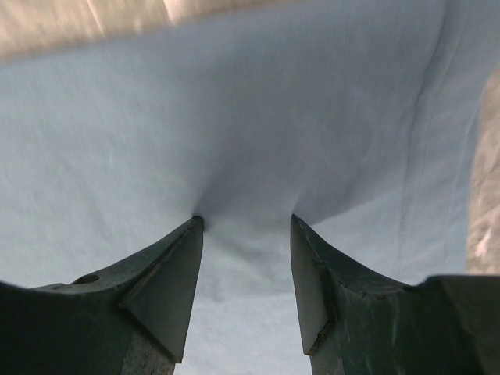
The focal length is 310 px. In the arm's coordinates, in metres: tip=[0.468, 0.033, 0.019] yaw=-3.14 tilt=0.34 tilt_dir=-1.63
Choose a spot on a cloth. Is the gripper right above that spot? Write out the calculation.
Cloth: at (250, 117)
Spot straight below the gripper: (245, 218)
Gap right in the image ≈ 0.003 m
Gap up in the image ≈ 0.052 m
Image right, in the arm's axes = (cos(yaw), sin(yaw)) = (cos(-3.14), sin(-3.14)) = (-1.000, -0.002)
Image up, in the arm's axes = (-sin(yaw), cos(yaw)) = (0.002, -1.000)
Move = gap right × image right + gap up × image up = 0.003 × (-1.000, -0.002) + 0.052 × (0.002, -1.000) = (-0.003, -0.052) m
Goal = tip + move = (0.468, 0.033) + (-0.003, -0.052) = (0.465, -0.019) m
Length of the move = √((-0.003)² + (-0.052)²) = 0.052 m
Lined up (within 0.02 m)? 0.052 ≥ 0.02, so no
